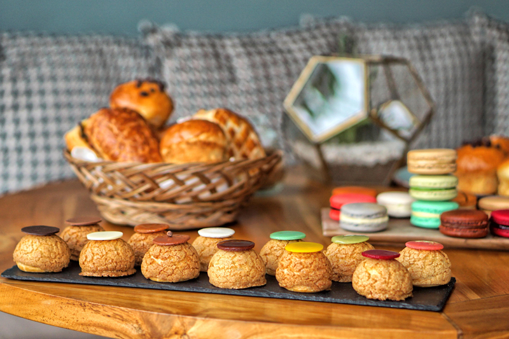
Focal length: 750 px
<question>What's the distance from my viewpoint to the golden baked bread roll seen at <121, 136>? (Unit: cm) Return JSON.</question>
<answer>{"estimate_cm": 77.6}</answer>
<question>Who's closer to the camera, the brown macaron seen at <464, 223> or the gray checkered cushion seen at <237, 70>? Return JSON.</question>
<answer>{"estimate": "brown macaron"}</answer>
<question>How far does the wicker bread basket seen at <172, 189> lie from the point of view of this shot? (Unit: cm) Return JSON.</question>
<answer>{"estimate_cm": 73.2}</answer>
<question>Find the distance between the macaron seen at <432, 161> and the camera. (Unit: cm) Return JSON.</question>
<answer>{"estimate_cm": 72.0}</answer>
